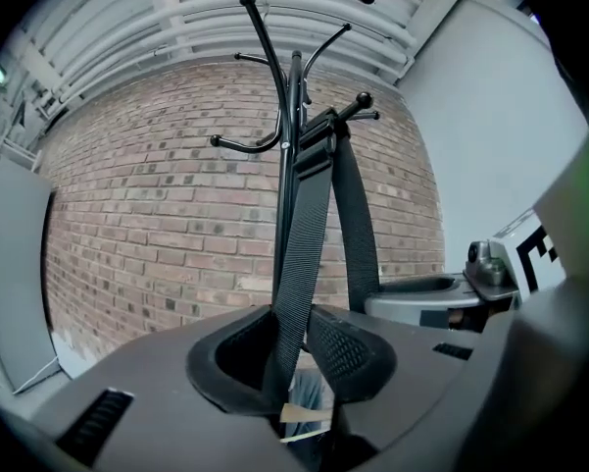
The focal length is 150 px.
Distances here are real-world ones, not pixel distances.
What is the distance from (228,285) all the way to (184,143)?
60.3 cm

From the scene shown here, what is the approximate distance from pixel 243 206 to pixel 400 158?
0.837 m

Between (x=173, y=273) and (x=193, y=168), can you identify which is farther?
(x=193, y=168)

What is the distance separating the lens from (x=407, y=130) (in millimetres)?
723

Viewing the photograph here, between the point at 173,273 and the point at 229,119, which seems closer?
the point at 173,273

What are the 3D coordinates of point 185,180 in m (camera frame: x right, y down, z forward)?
(-0.408, -0.211, 0.456)

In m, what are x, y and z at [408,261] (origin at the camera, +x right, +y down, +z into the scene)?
(0.522, 0.118, 0.585)

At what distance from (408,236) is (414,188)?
27.2cm

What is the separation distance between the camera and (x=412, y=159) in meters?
0.680

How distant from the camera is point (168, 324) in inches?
15.27

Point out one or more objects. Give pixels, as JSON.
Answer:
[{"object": "coat rack", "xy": [293, 87]}]

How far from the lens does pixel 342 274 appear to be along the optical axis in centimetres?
52.2

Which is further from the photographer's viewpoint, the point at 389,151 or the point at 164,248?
the point at 389,151

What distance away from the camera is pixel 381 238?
56.9 cm

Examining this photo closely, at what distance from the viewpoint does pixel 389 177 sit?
619 millimetres

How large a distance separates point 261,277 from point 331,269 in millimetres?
248

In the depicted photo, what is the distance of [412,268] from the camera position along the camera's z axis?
23.10 inches

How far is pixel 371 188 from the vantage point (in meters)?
0.588
